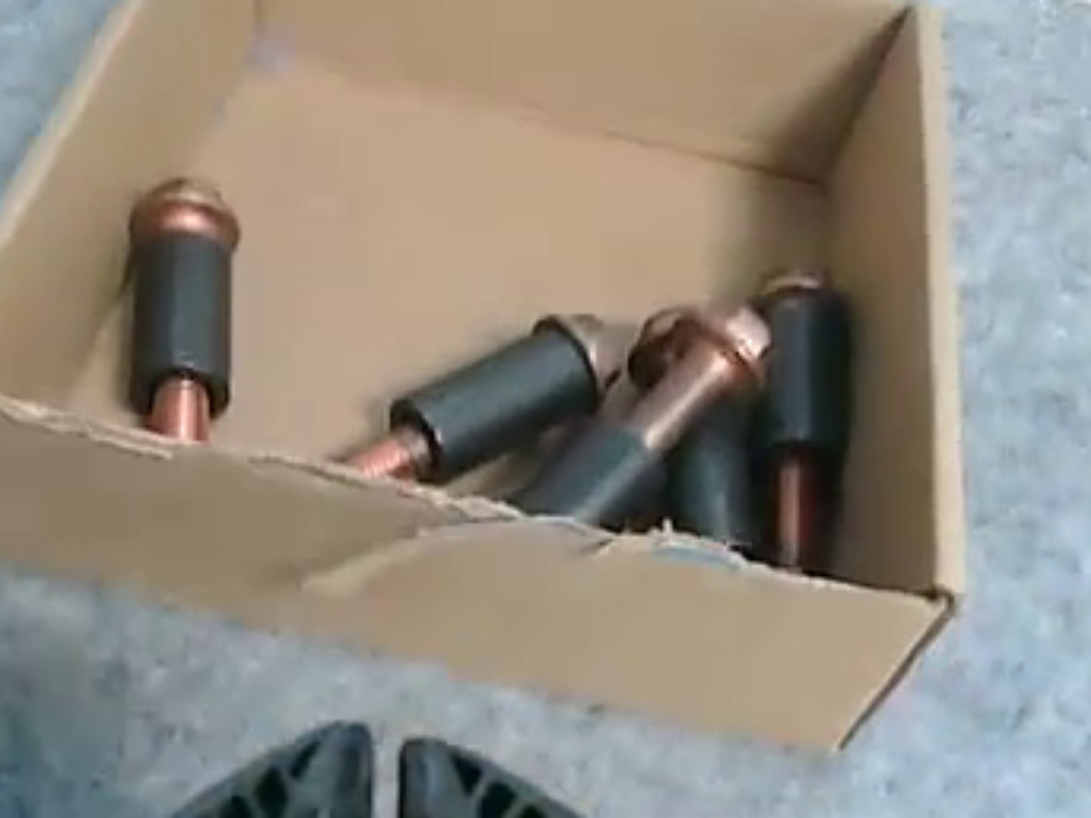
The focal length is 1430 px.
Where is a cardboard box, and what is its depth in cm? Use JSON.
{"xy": [470, 112], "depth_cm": 33.6}
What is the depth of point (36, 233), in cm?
22.8
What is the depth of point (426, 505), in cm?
20.5
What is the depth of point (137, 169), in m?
0.28
